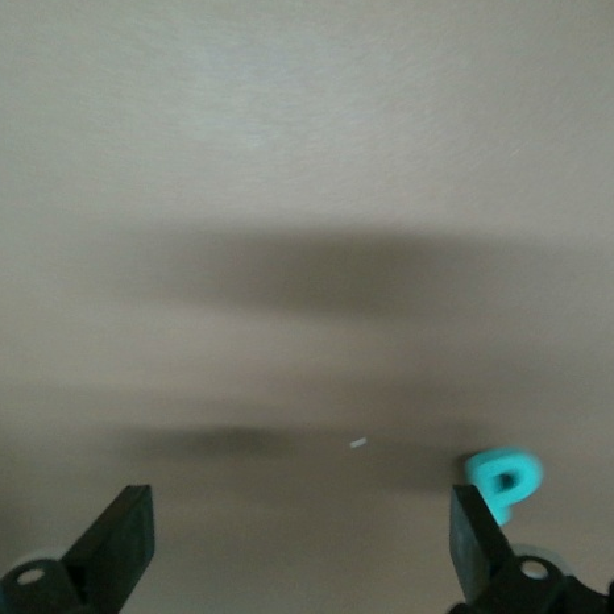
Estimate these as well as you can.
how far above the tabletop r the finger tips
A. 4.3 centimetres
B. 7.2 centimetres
A.
